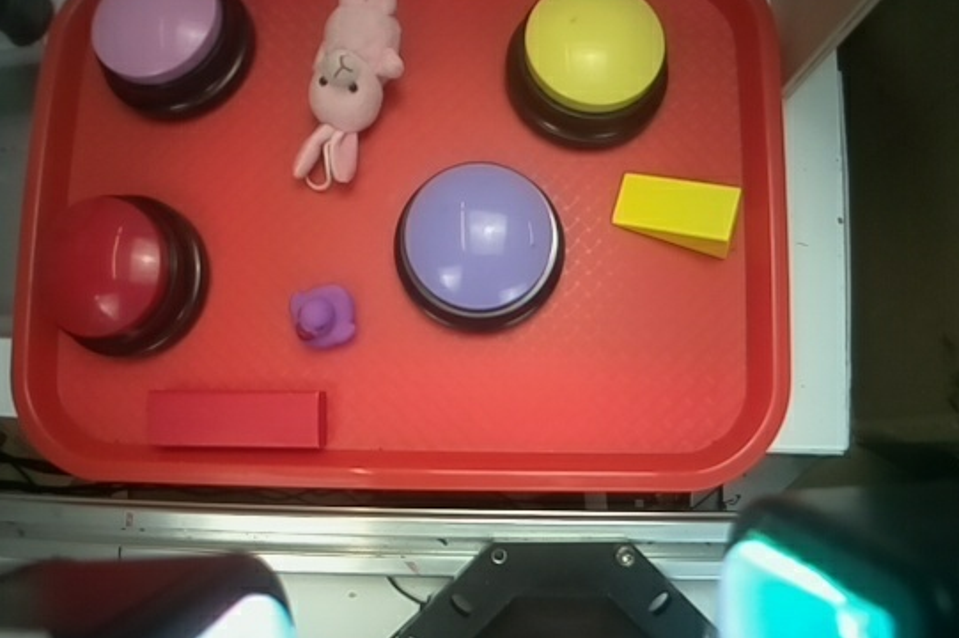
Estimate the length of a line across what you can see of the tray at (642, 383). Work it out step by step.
True size ≈ 39.8 cm
Edge pixels: (23, 219), (784, 219)
Size in pixels = 784 − 23 = 761 px
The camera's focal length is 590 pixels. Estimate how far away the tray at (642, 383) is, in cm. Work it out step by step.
Depth = focal length × true size / size in pixels = 590 × 39.8 / 761 = 30.9 cm
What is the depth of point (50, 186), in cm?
29.1
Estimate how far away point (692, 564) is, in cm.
29.1
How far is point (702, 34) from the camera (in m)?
0.32
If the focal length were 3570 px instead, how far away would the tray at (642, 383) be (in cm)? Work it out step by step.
Depth = focal length × true size / size in pixels = 3570 × 39.8 / 761 = 186.7 cm
